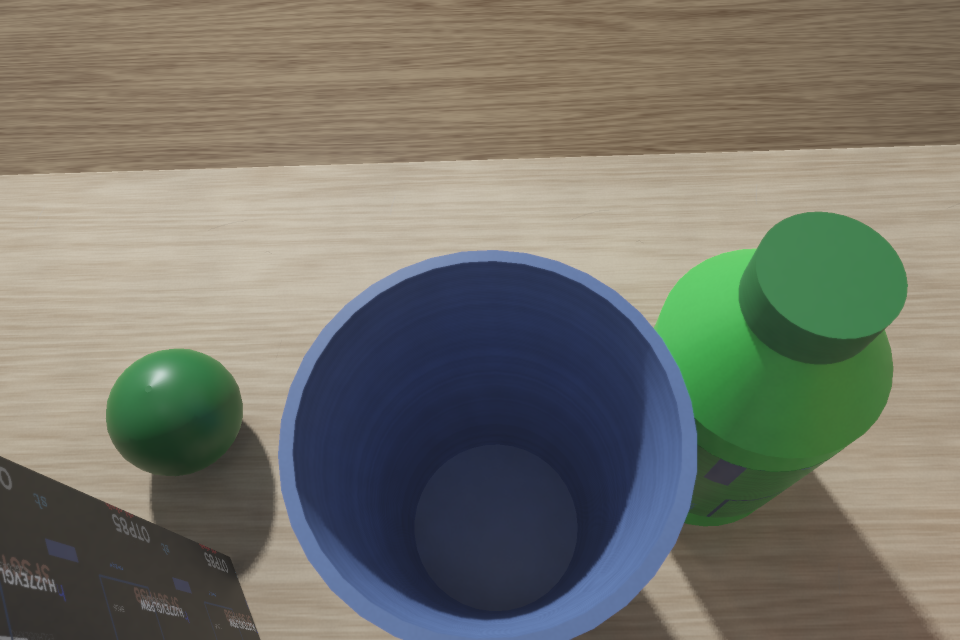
1. At what distance from the camera does the cup at (x=487, y=450) appear, in cm?
25.5cm
2. What's the depth of the bottle at (x=782, y=355) in this frame, in cm?
15.6cm
3. Which of the surface at (x=349, y=275) and the ball at (x=174, y=412) is at the greater distance from the camera?
the surface at (x=349, y=275)
4. Give the depth of the surface at (x=538, y=436) relative to the camera. Measure in cm.
24.0cm
5. From the bottle at (x=782, y=355), how far is the ball at (x=174, y=412), in cm?
17.6cm
6. What's the length of the vector from the surface at (x=667, y=151) to the cup at (x=487, y=450), in cm?
106.7cm
7. What is the depth value of the surface at (x=771, y=247), in cm?
15.3cm
